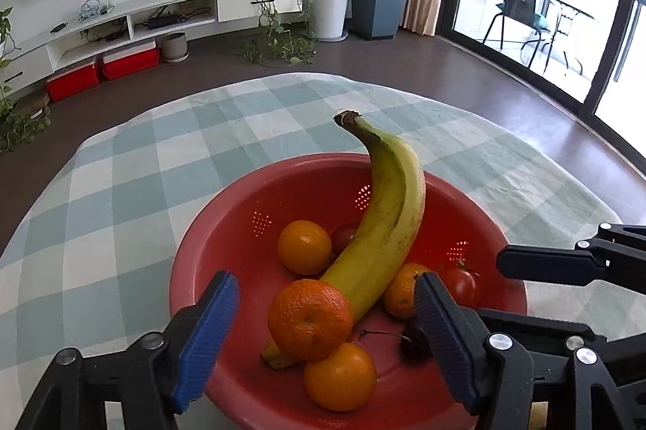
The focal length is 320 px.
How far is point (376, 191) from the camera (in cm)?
19.7
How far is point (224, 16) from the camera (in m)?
1.49
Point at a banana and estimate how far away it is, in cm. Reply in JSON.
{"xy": [365, 268], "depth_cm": 17.4}
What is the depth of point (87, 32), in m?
1.32
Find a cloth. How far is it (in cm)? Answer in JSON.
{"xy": [83, 270], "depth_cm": 19.4}
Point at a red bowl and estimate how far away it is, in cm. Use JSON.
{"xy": [411, 413], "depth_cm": 12.1}
